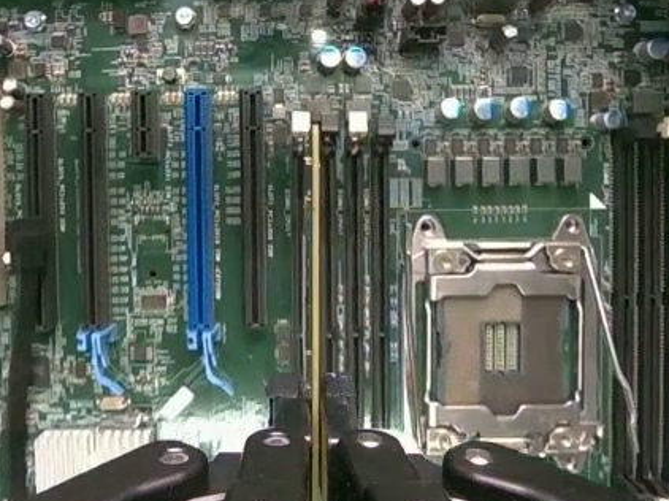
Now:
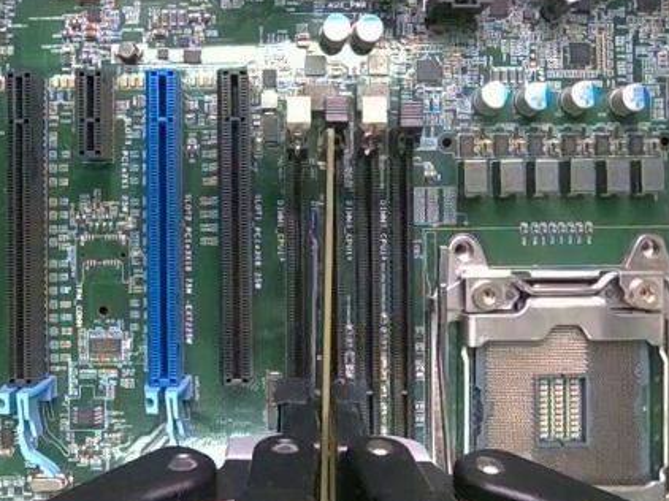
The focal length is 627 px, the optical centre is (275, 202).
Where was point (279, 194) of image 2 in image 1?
[287, 184]
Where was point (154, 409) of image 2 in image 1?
[194, 346]
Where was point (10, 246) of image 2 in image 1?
[81, 225]
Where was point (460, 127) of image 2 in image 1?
[426, 132]
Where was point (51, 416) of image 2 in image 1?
[113, 354]
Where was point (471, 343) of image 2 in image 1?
[433, 297]
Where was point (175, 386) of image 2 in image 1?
[208, 330]
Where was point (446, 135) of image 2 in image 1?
[415, 138]
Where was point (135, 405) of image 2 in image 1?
[178, 345]
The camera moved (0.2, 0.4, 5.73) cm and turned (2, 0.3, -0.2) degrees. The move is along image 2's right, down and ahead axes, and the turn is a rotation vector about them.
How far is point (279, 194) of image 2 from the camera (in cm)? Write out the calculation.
In image 1: (287, 184)
Lens distortion: small
Without the rotation = (287, 184) rotated by (-2, -0.3, 0.2) degrees = (284, 206)
Disparity in y = 206 − 194 = 12 px
Pixels from centre = 206 − 202 = 4 px
Depth = (focal length × move down − pixels from centre × move ahead) / disparity = (627 × 0.4 − 4 × 5.73) / 12 = (250.8 − 22.92) / 12 = 227.88 / 12 = 19.0 cm
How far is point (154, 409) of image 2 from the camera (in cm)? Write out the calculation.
In image 1: (194, 346)
Lens distortion: small
Without the rotation = (194, 346) rotated by (-2, -0.3, 0.2) degrees = (189, 369)
Disparity in y = 369 − 409 = -40 px
Pixels from centre = 369 − 202 = 167 px
Depth = (focal length × move down − pixels from centre × move ahead) / disparity = (627 × 0.4 − 167 × 5.73) / (-40) = (250.8 − 956.91) / (-40) = -706.11 / (-40) = 17.7 cm
